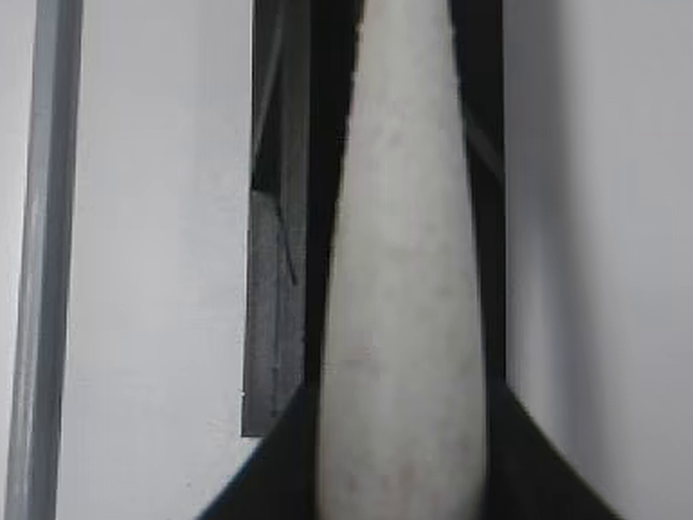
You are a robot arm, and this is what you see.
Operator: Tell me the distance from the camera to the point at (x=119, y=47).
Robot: Around 281 mm.
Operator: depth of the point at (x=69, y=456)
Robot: Approximately 267 mm.
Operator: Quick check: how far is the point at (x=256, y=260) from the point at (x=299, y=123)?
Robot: Estimated: 122 mm.
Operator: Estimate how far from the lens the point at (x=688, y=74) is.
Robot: The depth is 263 mm.
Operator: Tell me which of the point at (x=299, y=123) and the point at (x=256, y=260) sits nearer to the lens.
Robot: The point at (x=299, y=123) is nearer the lens.
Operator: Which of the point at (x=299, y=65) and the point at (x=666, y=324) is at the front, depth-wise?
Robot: That would be the point at (x=299, y=65).
